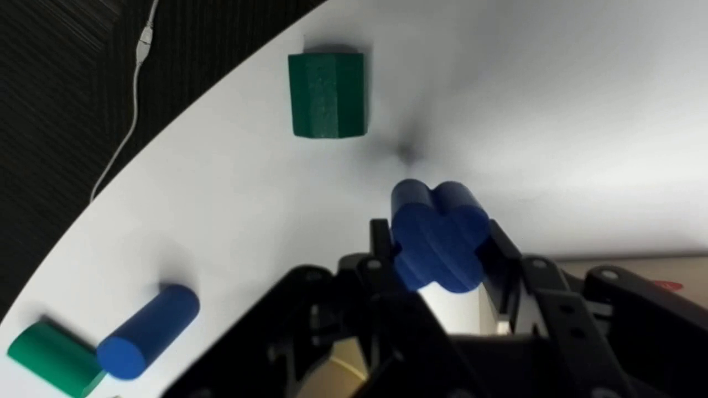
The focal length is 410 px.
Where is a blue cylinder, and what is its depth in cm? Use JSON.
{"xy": [149, 331], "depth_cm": 23.9}
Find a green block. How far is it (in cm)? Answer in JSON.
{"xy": [327, 96], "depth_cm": 18.4}
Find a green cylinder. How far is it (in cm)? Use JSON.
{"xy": [56, 359], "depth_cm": 28.9}
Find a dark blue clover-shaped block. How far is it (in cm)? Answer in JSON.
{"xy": [437, 246], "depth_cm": 14.8}
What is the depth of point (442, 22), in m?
0.20
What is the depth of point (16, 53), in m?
1.00
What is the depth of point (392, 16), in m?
0.21
